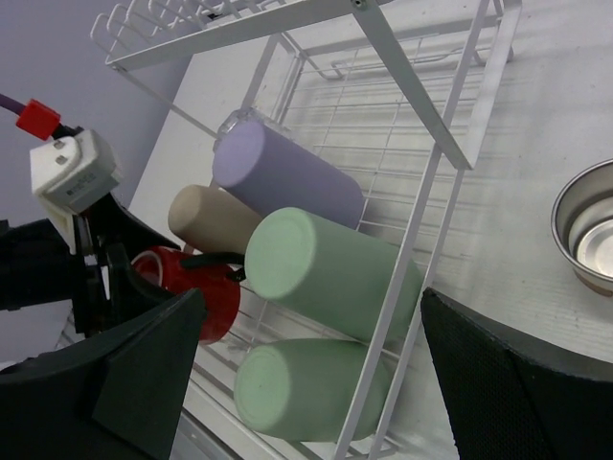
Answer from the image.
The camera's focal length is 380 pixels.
Query: Suppose the shiny round vessel at (584, 225) stays put and the green cups at (326, 268) gets nudged away from it. Seen from the camera, does the green cups at (326, 268) slide left or right?
Result: Left
Query: Would 'it's to the left of the shiny round vessel at (584, 225)' be a correct hint for locating the green cups at (326, 268) in this photo?
Result: Yes
